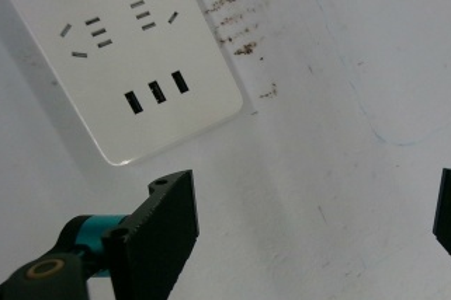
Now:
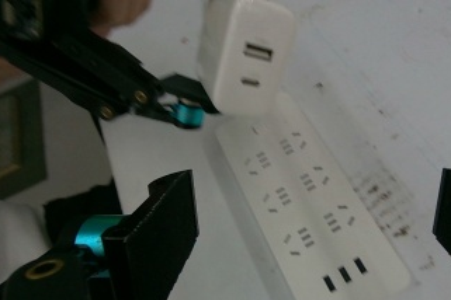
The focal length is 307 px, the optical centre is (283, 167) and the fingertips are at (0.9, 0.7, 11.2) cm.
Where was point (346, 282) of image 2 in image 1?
[158, 103]
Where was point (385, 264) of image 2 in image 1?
[215, 85]
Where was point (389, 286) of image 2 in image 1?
[216, 113]
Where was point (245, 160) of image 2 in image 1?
out of view
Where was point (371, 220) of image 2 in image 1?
[206, 27]
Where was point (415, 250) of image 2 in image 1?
[258, 74]
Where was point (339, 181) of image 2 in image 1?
out of view
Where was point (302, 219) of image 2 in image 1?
[94, 3]
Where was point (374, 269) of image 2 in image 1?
[199, 90]
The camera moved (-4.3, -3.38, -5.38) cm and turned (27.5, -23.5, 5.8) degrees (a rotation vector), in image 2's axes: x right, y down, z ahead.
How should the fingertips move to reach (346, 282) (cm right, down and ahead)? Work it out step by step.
In image 1: (158, 103)
Lens distortion: small
Without the rotation = (158, 103) rotated by (-27.5, 23.5, -5.8) degrees = (293, 261)
Parallax in x = 293 - 346 = -53 px
Pixels from centre = 293 - 283 = 10 px
Depth = (focal length * move right - pixels from centre * move ahead) / parallax = (307 * (-4.3) - 10 * (-5.38)) / (-53) = (-1320.1 - (-53.8)) / (-53) = -1266.3 / (-53) = 23.9 cm
Right of the camera = (x - centre x) * depth / focal length = (346 - 283) * 23.9 / 307 = 4.9 cm
Down from the camera = (y - centre y) * depth / focal length = (282 - 167) * 23.9 / 307 = 9.0 cm
Offset = (right, down, depth) - fingertips = (4.9, 9.0, 23.9) - (0.9, 0.7, 11.2) = (4.0, 8.3, 12.7) cm
Between the fingers? no
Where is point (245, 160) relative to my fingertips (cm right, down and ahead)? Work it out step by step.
In image 1: out of view, so can't triangulate
Depth by eye: about 29.4 cm
Right of the camera = (x - centre x) * depth / focal length = (245 - 283) * 29.4 / 307 = -3.6 cm
Down from the camera = (y - centre y) * depth / focal length = (160 - 167) * 29.4 / 307 = -0.7 cm
Offset = (right, down, depth) - fingertips = (-3.6, -0.7, 29.4) - (0.9, 0.7, 11.2) = (-4.5, -1.4, 18.2) cm
Between the fingers? no
